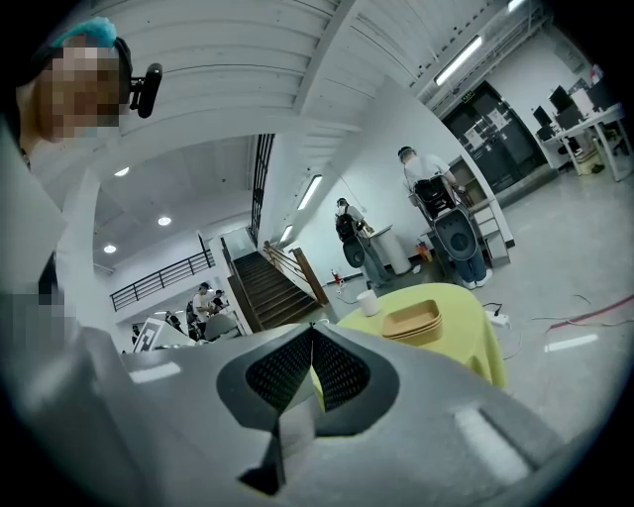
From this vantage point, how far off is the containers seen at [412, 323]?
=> 0.35 m.
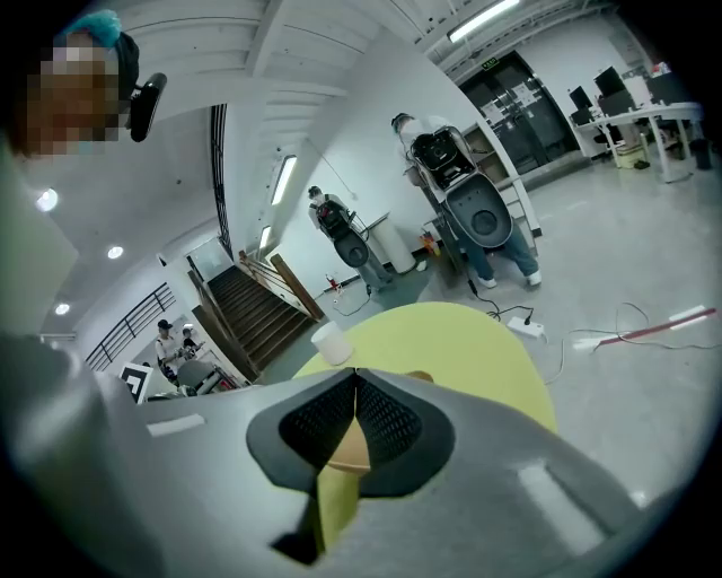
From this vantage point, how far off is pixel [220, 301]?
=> 3.51 m.
